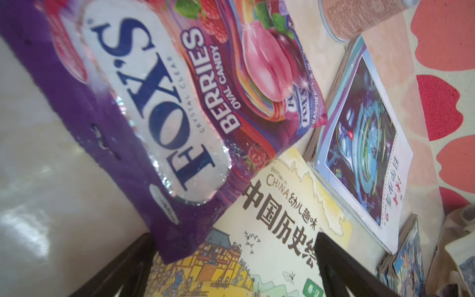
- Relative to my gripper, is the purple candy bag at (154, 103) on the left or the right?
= left
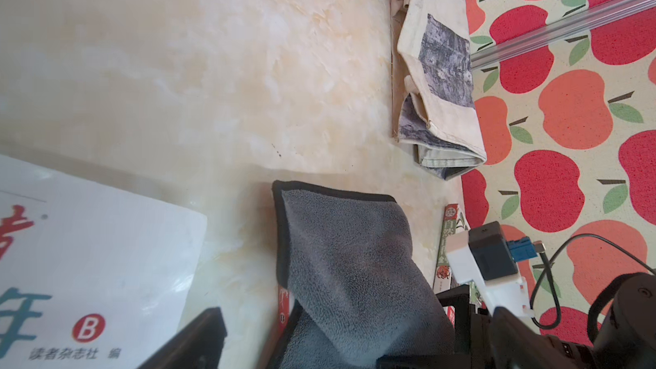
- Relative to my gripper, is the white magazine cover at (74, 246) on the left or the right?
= left
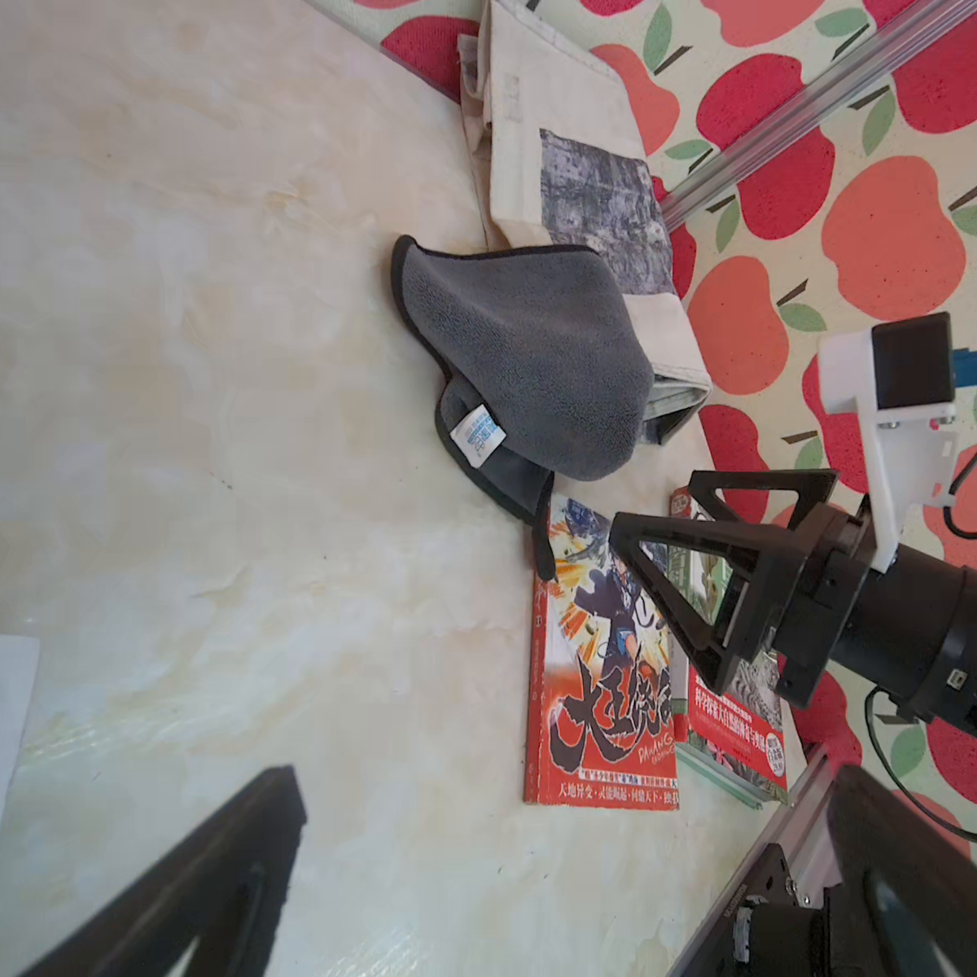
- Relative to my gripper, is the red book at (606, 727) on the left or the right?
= right
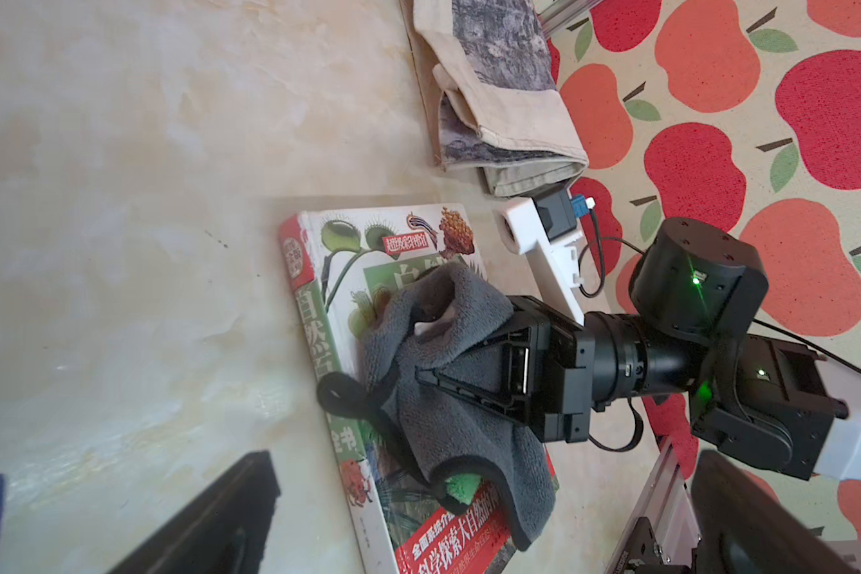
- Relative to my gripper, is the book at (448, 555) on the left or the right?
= left
